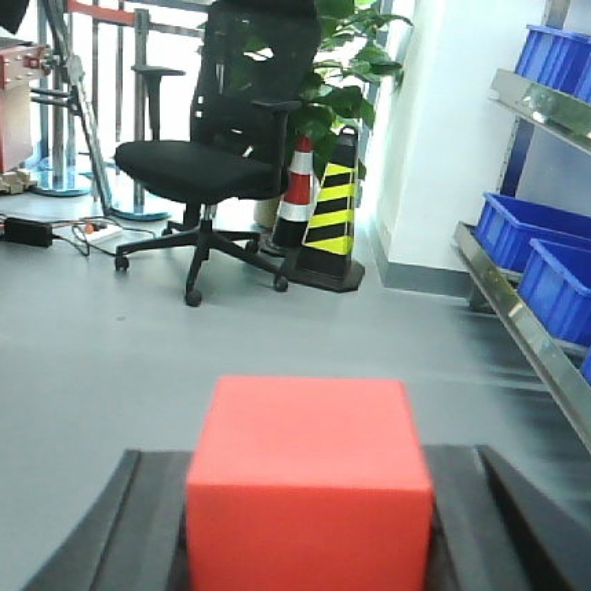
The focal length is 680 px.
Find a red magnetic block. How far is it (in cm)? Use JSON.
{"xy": [309, 492], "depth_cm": 8.7}
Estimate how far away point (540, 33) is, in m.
2.261
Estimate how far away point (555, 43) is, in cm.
212.8
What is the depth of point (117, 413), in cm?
183.8
